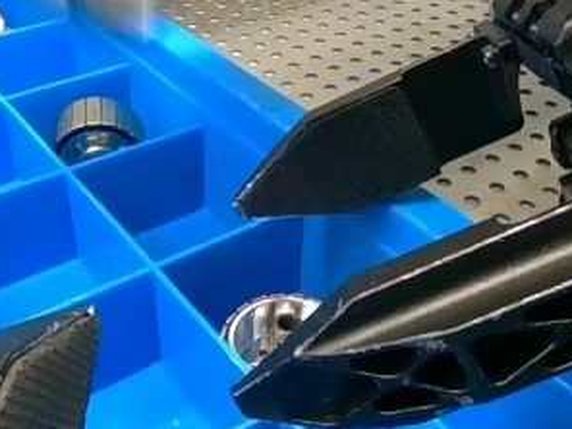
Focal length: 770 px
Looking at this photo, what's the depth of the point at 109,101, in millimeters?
Along the camera's viewing axis, the point at 109,101 is 273 millimeters out.

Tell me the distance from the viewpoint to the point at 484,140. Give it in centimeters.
The camera is separated from the point at 484,140 by 19.1 centimeters.

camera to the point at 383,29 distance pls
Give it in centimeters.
The point at 383,29 appears at a camera distance of 44.6 centimeters.

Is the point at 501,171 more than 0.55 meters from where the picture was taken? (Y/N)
N

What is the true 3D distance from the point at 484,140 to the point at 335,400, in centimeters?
Taking depth into account, the point at 484,140 and the point at 335,400 are 8.4 centimeters apart.

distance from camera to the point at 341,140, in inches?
From the lens, the point at 341,140 is about 7.3 inches away.

